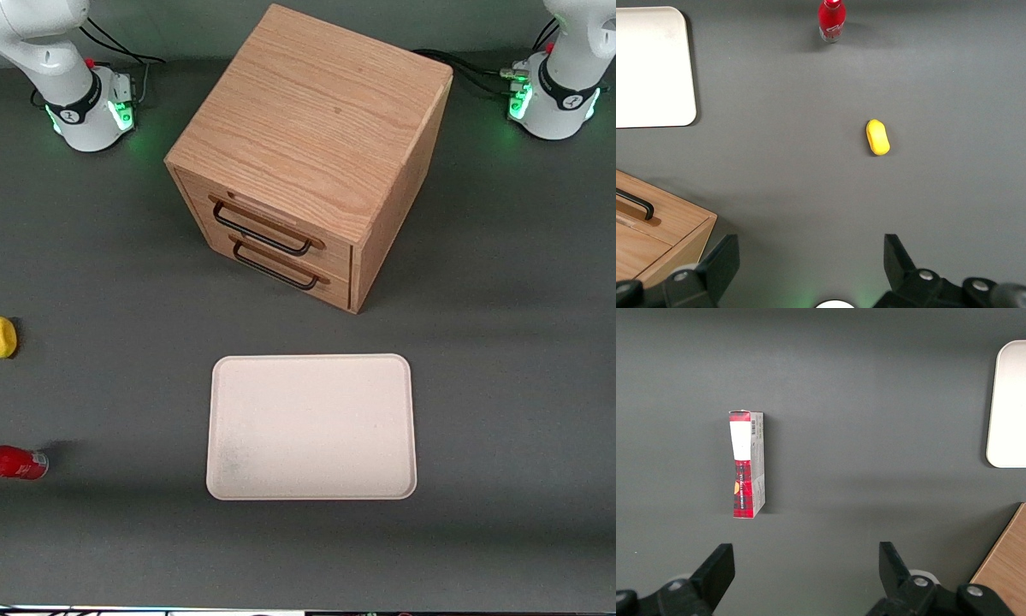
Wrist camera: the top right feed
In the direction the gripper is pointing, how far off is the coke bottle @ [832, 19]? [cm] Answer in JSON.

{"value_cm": 31.0}

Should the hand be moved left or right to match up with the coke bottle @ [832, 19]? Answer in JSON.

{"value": "right"}

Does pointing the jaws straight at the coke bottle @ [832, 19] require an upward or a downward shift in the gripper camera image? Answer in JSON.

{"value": "up"}

